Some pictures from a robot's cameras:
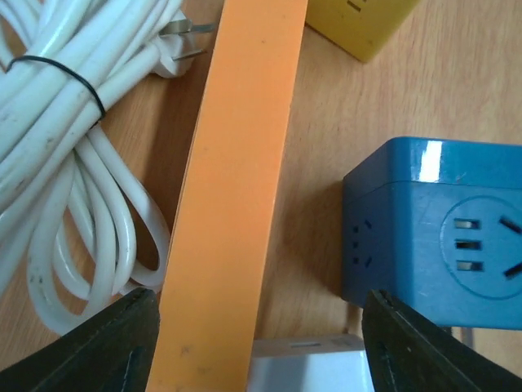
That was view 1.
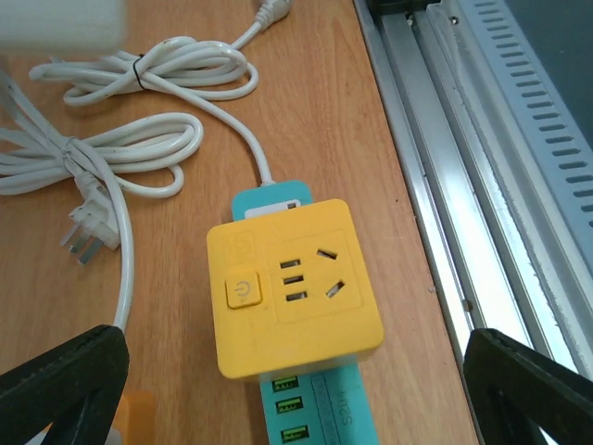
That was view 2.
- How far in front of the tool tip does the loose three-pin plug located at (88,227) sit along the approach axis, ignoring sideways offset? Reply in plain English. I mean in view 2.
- Measured along the approach axis, the fingertips are short of the loose three-pin plug located at (88,227) by 12.2 cm.
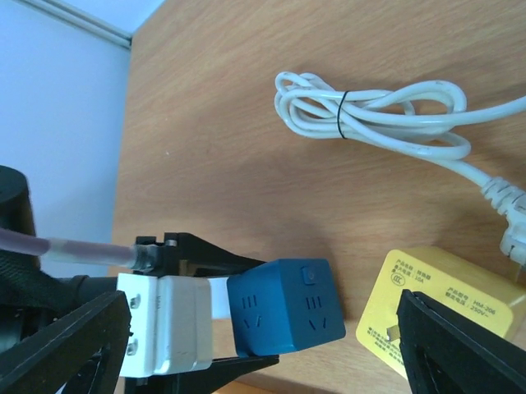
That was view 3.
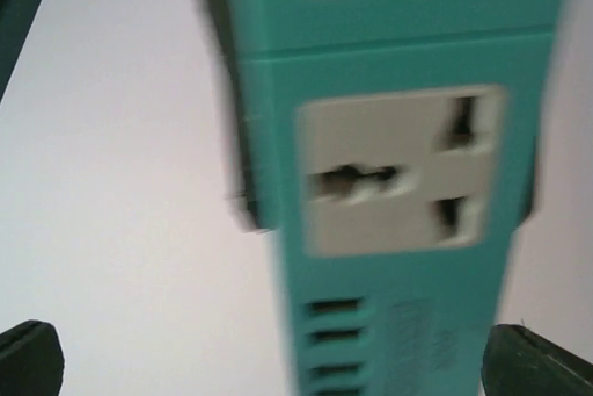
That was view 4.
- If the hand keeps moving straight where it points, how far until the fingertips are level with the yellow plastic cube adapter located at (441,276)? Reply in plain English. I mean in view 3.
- The yellow plastic cube adapter located at (441,276) lies ahead of the gripper tips, along the gripper axis, by 5.2 cm.
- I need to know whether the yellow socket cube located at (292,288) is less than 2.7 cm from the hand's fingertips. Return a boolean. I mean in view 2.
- False
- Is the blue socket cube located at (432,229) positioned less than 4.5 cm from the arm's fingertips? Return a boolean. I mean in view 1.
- False
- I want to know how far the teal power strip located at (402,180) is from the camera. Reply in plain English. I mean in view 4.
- The teal power strip located at (402,180) sits 8.7 cm from the camera.
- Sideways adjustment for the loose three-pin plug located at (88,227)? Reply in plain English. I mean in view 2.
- Relative to the jaws, the side-to-side position of the loose three-pin plug located at (88,227) is 12.7 cm to the left.
